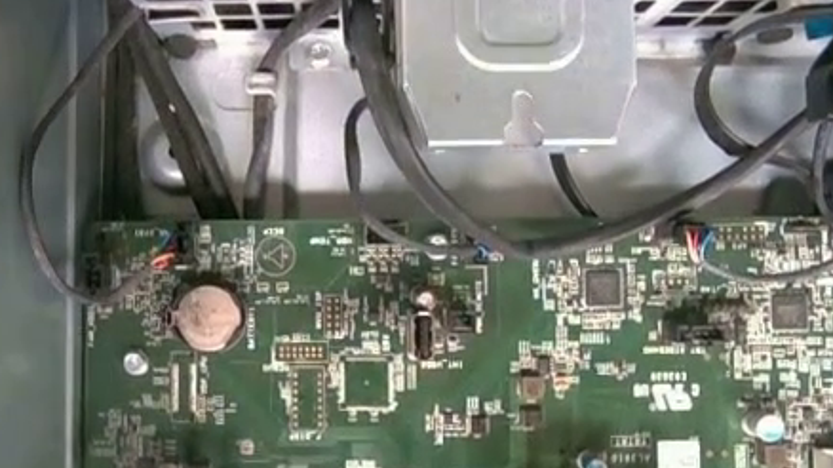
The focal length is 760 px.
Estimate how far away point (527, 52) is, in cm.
15.6
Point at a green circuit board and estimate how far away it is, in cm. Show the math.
Location: (485, 383)
Opposite edges: (84, 413), (811, 462)
Size in the image = √((811 - 84)² + (462 - 413)²) = 729 px
True size ≈ 22.7 cm
Depth = focal length × true size / size in the image = 760 × 22.7 / 729 = 23.7 cm
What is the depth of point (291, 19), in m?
0.238
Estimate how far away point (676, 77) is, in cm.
25.3
